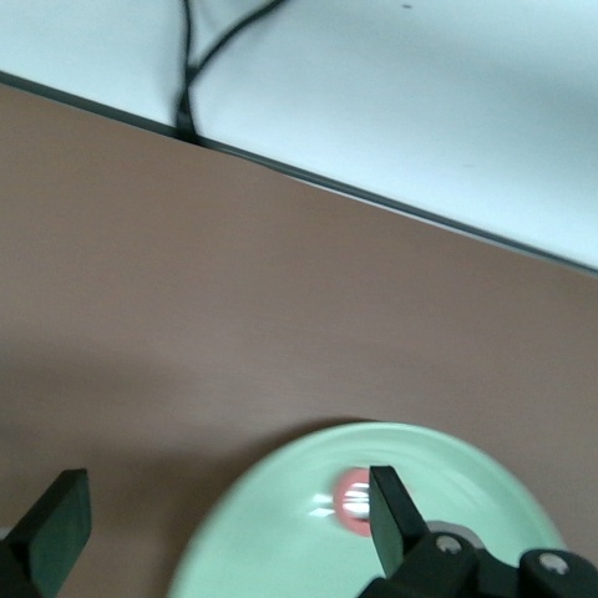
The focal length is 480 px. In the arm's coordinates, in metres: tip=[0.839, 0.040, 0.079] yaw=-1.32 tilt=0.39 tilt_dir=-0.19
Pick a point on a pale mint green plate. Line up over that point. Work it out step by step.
Pale mint green plate: at (273, 541)
Going straight down, the gripper lands at: (211, 457)
Gap right in the image ≈ 0.029 m
Gap up in the image ≈ -0.038 m
Image right, in the arm's axes = (cos(yaw), sin(yaw)) = (cos(-1.32), sin(-1.32)) = (0.248, -0.969)
Image up, in the arm's axes = (-sin(yaw), cos(yaw)) = (0.969, 0.248)
Move = gap right × image right + gap up × image up = 0.029 × (0.248, -0.969) + (-0.038) × (0.969, 0.248) = (-0.030, -0.038) m
Target = tip + move = (0.839, 0.040) + (-0.030, -0.038) = (0.809, 0.002) m
Length of the move = √((-0.030)² + (-0.038)²) = 0.048 m
Lined up before moving (within 0.02 m)? 0.048 ≥ 0.02, so no
